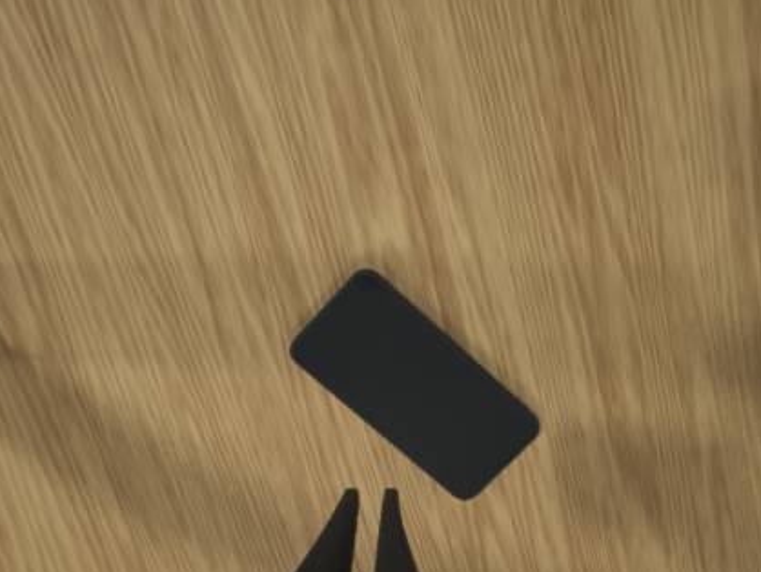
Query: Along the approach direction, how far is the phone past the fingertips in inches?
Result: 7.0
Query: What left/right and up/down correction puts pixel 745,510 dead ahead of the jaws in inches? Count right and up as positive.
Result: (8.5, -5.2)
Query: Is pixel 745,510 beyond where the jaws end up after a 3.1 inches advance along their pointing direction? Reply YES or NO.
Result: YES
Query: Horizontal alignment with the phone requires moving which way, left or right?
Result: right
